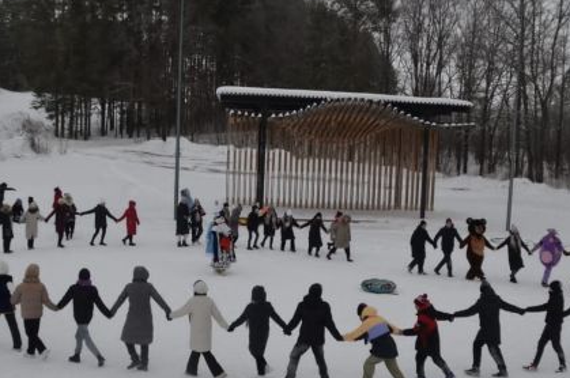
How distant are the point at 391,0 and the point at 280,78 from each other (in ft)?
38.4

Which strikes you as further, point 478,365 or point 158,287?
point 158,287

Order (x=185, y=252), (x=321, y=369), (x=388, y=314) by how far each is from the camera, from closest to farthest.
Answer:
(x=321, y=369) → (x=388, y=314) → (x=185, y=252)

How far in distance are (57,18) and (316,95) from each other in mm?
33067

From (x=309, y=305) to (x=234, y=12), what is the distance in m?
53.1

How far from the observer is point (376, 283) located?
1308 cm

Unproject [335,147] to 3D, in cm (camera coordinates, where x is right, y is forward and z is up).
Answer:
(219, 2519, 179)

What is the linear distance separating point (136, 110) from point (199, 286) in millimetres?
46558

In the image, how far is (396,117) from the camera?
77.0 ft

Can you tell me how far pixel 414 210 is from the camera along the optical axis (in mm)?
26368

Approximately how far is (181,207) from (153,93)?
3224 centimetres

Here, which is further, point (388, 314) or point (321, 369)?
point (388, 314)

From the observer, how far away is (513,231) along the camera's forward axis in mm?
14414

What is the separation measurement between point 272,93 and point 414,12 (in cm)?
2887

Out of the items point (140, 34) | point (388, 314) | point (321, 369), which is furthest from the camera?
point (140, 34)

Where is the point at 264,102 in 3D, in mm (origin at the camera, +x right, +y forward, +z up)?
(-844, 25185, 3692)

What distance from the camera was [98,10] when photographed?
159 ft

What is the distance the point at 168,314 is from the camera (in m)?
8.78

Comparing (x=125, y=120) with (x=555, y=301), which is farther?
(x=125, y=120)

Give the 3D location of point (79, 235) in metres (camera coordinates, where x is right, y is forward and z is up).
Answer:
(-6.56, 19.14, -1.51)

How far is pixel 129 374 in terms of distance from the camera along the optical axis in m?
8.35

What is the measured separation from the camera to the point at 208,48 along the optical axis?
53869 mm

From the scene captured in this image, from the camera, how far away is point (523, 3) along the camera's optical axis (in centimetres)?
3503
